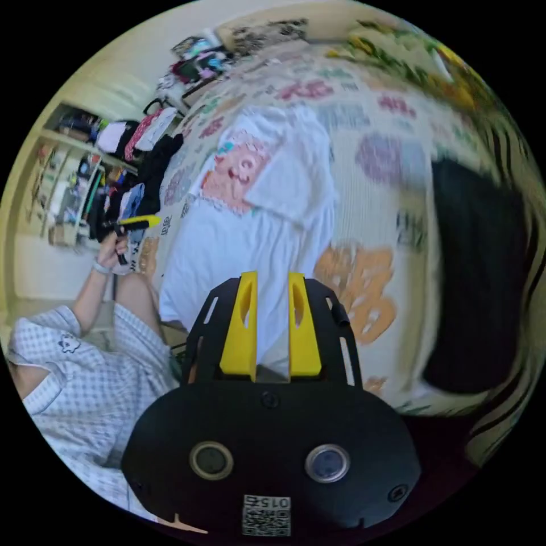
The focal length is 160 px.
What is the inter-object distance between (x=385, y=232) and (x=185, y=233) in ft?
1.66

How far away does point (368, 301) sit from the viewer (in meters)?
0.23

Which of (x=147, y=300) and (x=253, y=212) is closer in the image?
(x=253, y=212)

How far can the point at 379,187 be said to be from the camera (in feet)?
0.77

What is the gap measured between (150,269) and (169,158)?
573 mm

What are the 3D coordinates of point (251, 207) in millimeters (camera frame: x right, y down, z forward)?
(-46, -155, 344)

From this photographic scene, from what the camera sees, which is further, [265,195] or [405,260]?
[265,195]

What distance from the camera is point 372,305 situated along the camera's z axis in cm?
23.0

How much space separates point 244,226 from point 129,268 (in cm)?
68.0

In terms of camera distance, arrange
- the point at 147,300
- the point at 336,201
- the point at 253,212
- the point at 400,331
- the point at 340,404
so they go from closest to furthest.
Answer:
the point at 340,404, the point at 400,331, the point at 336,201, the point at 253,212, the point at 147,300

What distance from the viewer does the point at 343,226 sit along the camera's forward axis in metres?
0.26

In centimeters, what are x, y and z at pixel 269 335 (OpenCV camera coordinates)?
(-0.5, 11.7, 30.1)

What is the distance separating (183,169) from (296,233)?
575 millimetres

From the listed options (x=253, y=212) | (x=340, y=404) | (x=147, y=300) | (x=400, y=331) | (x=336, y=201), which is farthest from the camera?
(x=147, y=300)

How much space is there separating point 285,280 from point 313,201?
164mm

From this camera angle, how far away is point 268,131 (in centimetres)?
35.3

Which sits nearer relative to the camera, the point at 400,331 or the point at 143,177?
the point at 400,331

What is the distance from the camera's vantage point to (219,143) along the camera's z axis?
0.44 metres

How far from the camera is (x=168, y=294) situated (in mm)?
447

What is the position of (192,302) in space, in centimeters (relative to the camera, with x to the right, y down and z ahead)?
(-21.5, 7.3, 40.0)

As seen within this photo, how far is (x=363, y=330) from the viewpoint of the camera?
232 millimetres

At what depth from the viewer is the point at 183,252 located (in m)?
0.42

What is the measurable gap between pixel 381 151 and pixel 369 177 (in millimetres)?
90
